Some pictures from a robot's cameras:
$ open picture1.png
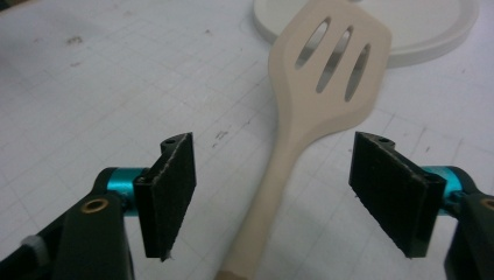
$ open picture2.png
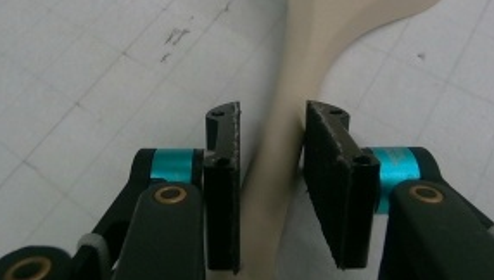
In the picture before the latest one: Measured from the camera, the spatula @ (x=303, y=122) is 0.156 metres away.
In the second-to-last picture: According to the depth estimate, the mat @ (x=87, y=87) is 0.225 metres from the camera.
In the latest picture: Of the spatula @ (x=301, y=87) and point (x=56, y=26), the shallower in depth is the spatula @ (x=301, y=87).
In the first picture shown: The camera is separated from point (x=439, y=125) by 0.160 metres.
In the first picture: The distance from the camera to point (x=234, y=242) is 0.127 metres.
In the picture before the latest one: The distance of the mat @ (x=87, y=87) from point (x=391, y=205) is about 0.247 metres.
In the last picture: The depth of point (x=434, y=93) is 0.118 metres.
